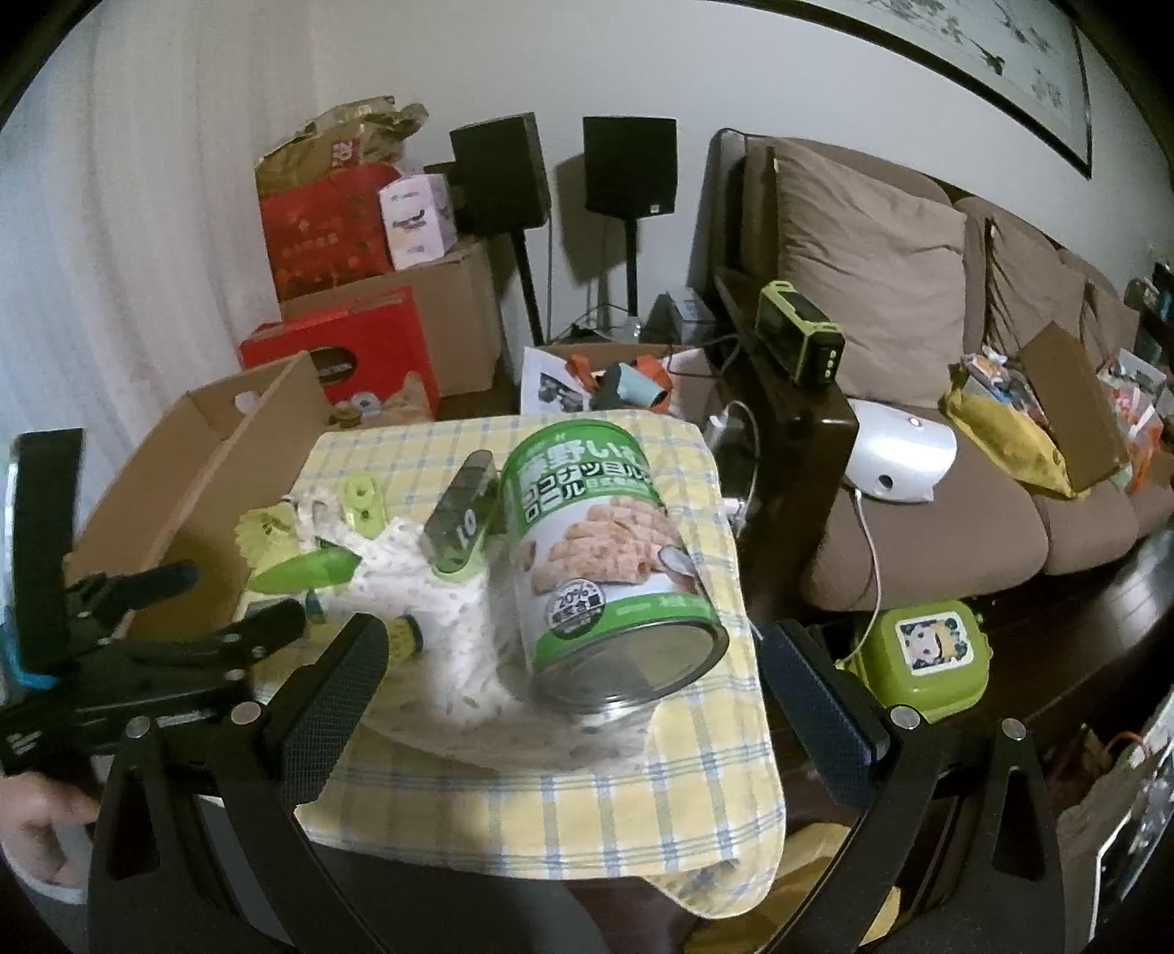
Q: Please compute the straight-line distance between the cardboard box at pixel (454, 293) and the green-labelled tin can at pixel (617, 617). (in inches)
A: 26.6 in
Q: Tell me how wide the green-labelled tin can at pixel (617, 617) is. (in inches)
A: 3.4 in
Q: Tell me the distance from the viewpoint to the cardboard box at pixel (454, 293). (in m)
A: 0.691 m
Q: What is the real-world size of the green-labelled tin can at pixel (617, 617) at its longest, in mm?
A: 171 mm
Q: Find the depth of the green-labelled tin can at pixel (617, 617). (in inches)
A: 6.9 in
